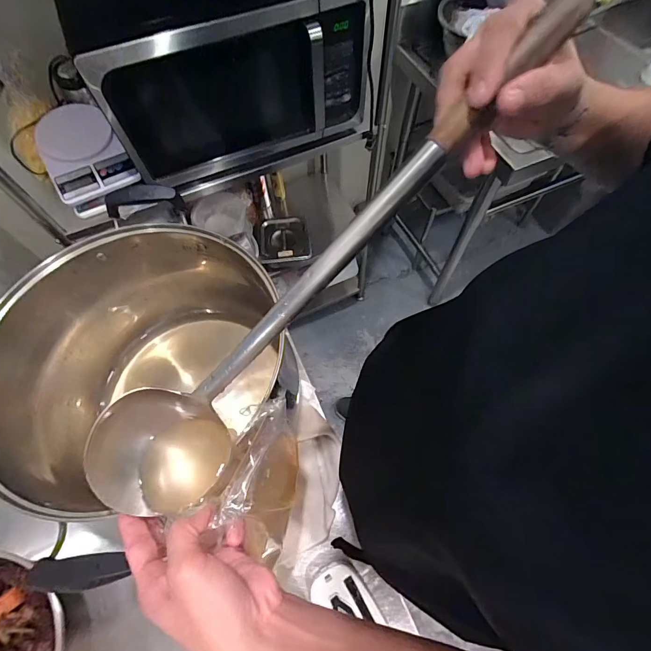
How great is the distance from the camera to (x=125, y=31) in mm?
576

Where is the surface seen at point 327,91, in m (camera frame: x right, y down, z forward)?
(0.004, -0.459, 0.715)

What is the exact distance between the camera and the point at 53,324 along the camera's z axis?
0.49 meters

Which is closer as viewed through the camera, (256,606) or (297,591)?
(256,606)

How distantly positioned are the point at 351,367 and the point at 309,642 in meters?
1.22

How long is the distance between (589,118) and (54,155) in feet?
2.86

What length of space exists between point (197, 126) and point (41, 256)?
761mm

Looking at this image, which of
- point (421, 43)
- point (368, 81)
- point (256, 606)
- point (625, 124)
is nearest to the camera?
point (256, 606)

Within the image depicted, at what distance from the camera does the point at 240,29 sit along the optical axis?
1.826 feet

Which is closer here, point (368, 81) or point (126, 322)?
point (126, 322)

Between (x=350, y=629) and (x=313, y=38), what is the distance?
2.523 ft

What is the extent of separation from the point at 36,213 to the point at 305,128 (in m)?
0.53

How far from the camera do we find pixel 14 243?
106.6 cm

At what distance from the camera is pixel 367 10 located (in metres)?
0.57

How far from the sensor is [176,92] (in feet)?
2.06

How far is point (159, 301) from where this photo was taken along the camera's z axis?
595 millimetres

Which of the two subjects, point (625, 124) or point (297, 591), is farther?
point (297, 591)

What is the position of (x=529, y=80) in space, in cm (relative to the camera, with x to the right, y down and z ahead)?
(11.6, -13.9, 20.6)

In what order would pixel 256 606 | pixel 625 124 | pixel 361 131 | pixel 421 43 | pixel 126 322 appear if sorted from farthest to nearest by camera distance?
pixel 421 43, pixel 361 131, pixel 126 322, pixel 625 124, pixel 256 606

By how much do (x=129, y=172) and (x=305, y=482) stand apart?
66.1 cm

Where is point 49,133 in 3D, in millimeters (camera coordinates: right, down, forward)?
(-539, -375, 722)

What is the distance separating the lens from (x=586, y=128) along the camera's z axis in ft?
0.96

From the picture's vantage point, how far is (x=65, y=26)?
56.4 cm
